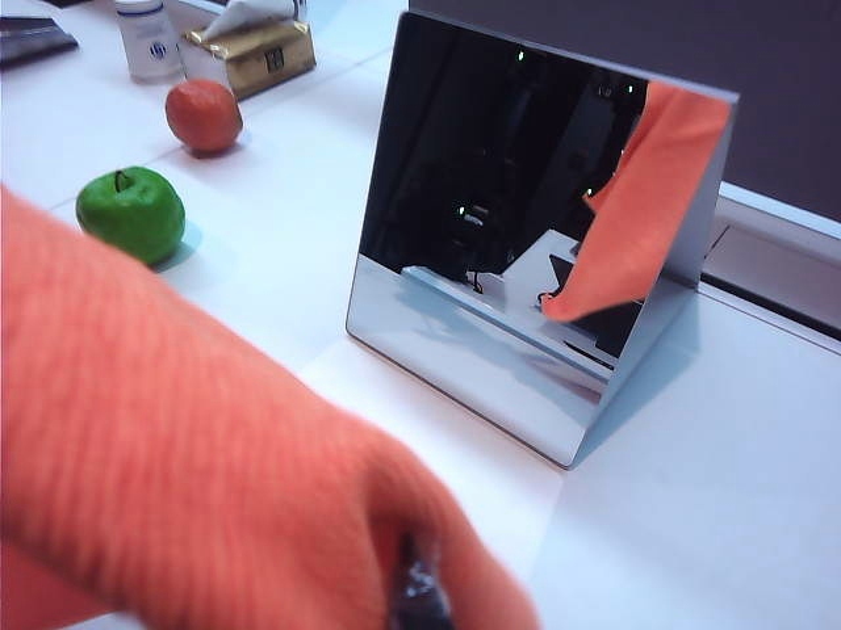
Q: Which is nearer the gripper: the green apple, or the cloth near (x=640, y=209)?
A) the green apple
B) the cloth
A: B) the cloth
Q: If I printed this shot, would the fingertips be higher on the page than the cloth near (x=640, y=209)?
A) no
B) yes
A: A) no
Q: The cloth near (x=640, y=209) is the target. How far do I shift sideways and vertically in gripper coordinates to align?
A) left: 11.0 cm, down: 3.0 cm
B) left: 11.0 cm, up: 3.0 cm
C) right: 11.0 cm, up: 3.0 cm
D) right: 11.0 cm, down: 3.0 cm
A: D) right: 11.0 cm, down: 3.0 cm
